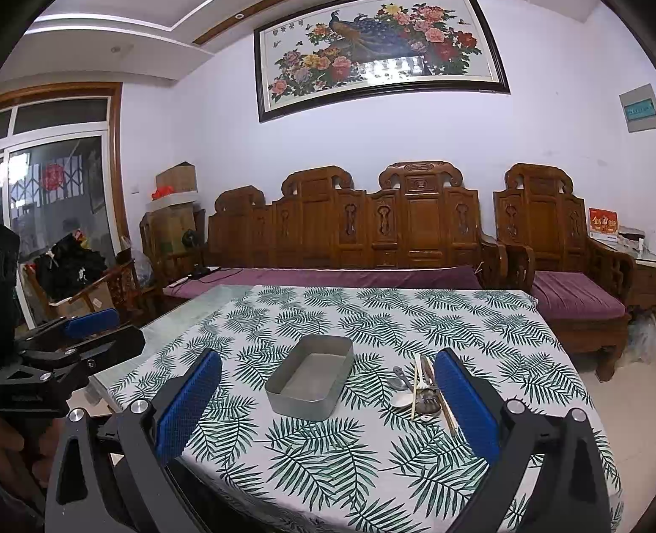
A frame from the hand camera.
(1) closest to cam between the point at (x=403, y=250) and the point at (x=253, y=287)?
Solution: The point at (x=253, y=287) is in front.
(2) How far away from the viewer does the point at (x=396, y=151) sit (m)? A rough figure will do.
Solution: Depth: 1.50 m.
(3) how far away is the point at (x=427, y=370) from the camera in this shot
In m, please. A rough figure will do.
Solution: The depth is 0.49 m.
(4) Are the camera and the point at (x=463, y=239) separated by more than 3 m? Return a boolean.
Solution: False
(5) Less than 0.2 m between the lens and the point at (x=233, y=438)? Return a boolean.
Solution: False
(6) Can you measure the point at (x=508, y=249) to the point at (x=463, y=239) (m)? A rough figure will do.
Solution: I get 0.44 m.
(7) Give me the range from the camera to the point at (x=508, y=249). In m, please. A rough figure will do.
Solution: 0.96 m.
